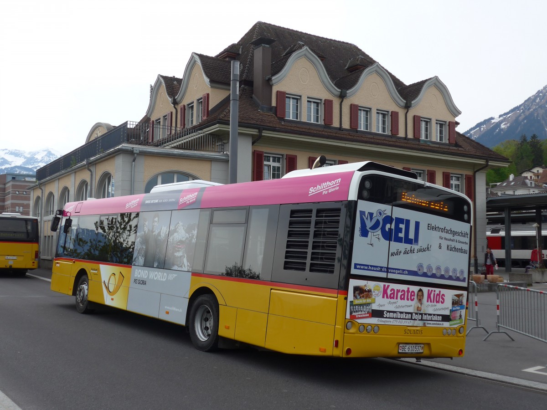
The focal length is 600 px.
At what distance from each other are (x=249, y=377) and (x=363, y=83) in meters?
25.4

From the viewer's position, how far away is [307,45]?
34.0 meters

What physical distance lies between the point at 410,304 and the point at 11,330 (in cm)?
735

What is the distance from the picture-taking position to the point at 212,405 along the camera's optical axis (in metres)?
6.29

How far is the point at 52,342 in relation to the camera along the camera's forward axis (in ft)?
32.4

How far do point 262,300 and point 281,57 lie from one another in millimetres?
24804

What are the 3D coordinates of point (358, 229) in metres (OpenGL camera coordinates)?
(1.04, -0.30, -7.41)

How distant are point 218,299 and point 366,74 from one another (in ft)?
78.6

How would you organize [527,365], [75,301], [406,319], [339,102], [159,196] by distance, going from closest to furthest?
1. [406,319]
2. [527,365]
3. [159,196]
4. [75,301]
5. [339,102]

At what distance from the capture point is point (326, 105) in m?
29.5

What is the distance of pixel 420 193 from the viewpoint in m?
8.21

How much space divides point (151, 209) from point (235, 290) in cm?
364

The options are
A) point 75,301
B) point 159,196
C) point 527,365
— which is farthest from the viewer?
point 75,301

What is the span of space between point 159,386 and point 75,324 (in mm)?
5809

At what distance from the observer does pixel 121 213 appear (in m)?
13.1

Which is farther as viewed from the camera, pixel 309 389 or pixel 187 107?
pixel 187 107

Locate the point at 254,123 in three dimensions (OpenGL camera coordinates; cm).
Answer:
(-84, 356, -2631)

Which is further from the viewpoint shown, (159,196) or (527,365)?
(159,196)

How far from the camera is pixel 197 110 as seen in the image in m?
29.8

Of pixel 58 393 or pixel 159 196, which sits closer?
pixel 58 393

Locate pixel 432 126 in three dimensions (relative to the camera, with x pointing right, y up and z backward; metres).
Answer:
(8.83, 4.37, -33.62)

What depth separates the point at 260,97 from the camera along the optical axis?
1117 inches

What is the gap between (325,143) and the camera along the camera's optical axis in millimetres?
28219
